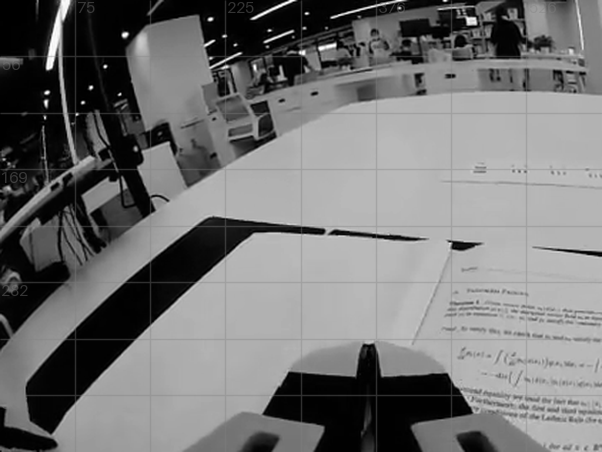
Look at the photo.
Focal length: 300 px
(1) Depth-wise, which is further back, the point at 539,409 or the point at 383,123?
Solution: point at 383,123
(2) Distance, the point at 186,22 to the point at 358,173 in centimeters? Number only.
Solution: 509.4
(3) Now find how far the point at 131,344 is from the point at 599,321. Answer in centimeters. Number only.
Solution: 29.0
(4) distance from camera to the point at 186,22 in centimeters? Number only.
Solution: 378.9
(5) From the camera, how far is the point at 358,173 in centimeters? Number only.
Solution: 34.6
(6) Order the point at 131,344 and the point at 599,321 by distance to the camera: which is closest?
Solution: point at 599,321
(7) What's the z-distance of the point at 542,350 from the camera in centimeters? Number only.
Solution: 8.5
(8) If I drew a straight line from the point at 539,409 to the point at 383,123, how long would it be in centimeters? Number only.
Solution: 55.6
